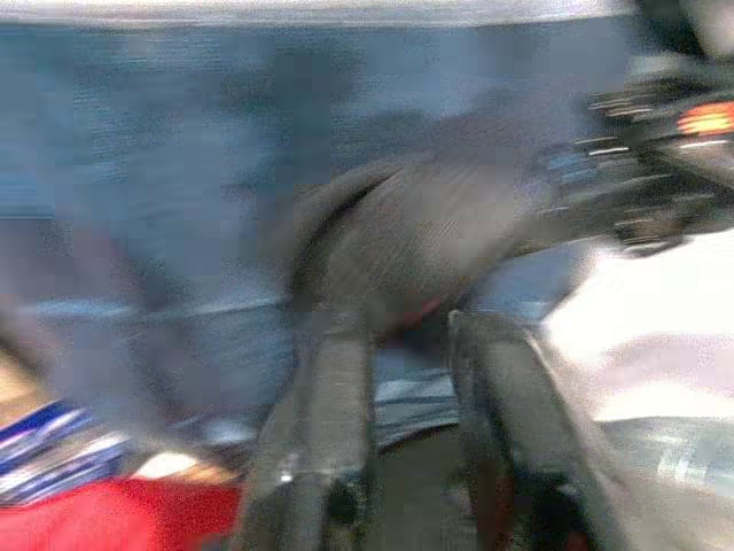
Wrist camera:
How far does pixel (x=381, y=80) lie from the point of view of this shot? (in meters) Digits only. 0.253
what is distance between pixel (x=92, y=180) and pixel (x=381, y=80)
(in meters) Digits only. 0.164
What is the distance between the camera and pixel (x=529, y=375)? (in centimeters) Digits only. 6.9
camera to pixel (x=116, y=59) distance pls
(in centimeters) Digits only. 20.2
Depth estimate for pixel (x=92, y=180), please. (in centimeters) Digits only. 24.7
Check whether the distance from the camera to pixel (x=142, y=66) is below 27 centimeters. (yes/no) Yes.
